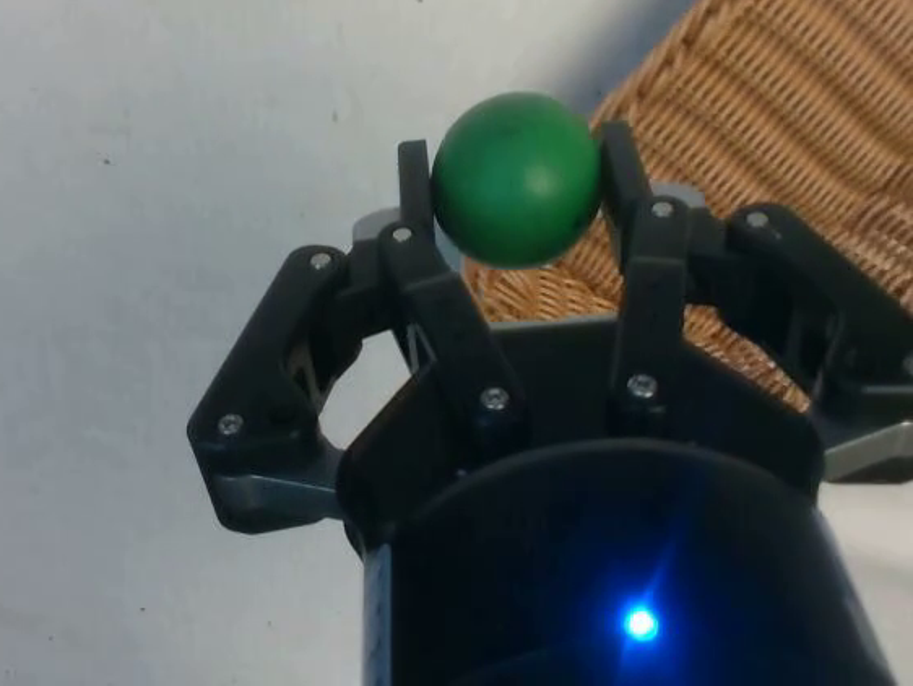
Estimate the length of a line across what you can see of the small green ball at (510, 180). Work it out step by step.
True size ≈ 3.4 cm
Edge pixels: (432, 180), (598, 180)
Apparent size = 598 - 432 = 166 px
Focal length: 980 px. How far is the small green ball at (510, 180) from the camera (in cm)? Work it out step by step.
Depth = focal length × true size / apparent size = 980 × 3.4 / 166 = 20.1 cm
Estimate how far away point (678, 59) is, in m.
0.406
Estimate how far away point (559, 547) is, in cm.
10.9
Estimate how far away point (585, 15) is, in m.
0.455
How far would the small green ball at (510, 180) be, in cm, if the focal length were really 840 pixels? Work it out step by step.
Depth = focal length × true size / apparent size = 840 × 3.4 / 166 = 17.2 cm
